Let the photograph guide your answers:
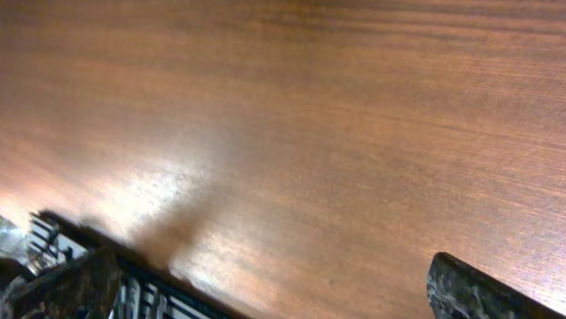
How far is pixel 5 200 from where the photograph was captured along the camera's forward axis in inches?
24.86

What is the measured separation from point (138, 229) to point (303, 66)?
318 millimetres

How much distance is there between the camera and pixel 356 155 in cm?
28.8

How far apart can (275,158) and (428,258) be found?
16.5 cm

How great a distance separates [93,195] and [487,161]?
1.678 ft

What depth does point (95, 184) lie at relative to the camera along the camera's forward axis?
479 millimetres

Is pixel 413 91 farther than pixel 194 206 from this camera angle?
No

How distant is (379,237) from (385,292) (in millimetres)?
50

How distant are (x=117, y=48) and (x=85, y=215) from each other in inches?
10.49

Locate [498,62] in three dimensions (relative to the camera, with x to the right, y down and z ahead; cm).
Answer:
(15.7, -7.1, 23.3)

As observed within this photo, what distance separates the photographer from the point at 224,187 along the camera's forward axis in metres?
0.362

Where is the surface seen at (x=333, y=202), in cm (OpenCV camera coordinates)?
(4.7, 4.1, 30.2)

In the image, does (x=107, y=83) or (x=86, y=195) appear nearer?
(x=107, y=83)

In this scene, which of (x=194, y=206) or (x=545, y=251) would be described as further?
(x=194, y=206)

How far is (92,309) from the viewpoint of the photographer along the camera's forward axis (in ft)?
0.264

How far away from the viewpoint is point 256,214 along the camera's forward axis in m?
0.344

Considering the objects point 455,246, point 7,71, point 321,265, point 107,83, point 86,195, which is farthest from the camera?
point 7,71

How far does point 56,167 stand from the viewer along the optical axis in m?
0.528

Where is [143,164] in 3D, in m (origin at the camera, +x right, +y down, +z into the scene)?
(-0.188, 0.007, 0.423)

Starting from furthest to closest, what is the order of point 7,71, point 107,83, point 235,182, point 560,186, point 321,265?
point 7,71 → point 107,83 → point 235,182 → point 321,265 → point 560,186

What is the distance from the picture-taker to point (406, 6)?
25.8cm

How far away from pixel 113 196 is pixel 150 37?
23.3 cm

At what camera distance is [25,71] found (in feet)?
1.814
